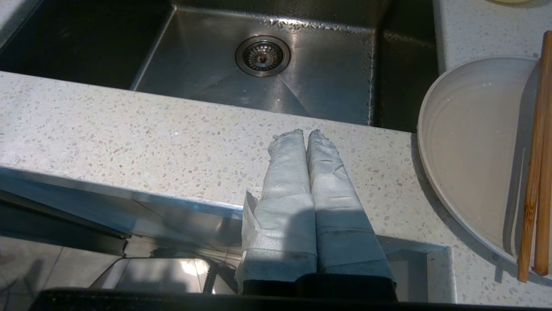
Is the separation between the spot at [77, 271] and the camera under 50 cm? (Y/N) N
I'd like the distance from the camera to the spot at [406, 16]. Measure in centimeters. Its depth is about 46.5 cm.
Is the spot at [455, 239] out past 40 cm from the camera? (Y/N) N
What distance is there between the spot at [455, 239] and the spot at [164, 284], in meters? The distance is about 0.777 m.
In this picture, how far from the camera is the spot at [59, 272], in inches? About 40.4 in.
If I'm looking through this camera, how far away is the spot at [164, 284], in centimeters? 77.8 cm, roughly.
